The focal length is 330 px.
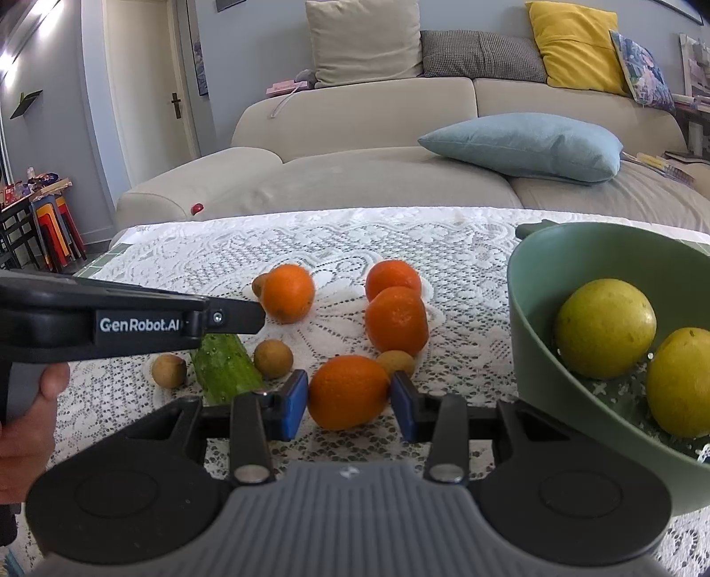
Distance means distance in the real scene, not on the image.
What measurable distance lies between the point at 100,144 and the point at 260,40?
1.383 m

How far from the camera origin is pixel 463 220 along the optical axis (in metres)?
0.411

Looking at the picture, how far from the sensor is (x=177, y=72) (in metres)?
2.145

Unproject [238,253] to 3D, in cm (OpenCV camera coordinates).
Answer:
(-14.8, -6.1, 42.0)

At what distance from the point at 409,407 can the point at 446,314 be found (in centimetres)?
16.2

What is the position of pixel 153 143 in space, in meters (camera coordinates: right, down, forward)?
(-1.603, -1.267, 2.145)

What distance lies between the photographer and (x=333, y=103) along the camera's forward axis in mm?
1106

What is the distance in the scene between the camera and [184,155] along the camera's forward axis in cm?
254.8

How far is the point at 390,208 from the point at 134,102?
258.5 centimetres

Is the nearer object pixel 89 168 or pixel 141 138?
pixel 89 168

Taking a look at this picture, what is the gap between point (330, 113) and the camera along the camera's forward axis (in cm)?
111.6

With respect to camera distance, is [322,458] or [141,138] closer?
[322,458]

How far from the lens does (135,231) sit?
641 millimetres

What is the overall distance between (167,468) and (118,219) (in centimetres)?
102.5

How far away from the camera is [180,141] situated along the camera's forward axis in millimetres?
2458

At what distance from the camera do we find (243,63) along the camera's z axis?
4.034ft

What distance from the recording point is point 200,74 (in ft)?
7.062

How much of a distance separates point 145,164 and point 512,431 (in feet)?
9.319

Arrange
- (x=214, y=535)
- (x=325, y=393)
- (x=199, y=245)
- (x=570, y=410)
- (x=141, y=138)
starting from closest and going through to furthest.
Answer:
1. (x=214, y=535)
2. (x=570, y=410)
3. (x=325, y=393)
4. (x=199, y=245)
5. (x=141, y=138)

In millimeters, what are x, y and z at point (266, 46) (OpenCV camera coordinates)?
(-388, -1158, 1162)

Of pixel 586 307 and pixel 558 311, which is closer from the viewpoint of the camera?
pixel 586 307

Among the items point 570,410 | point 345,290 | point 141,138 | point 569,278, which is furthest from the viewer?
point 141,138

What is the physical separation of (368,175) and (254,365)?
54.7 centimetres
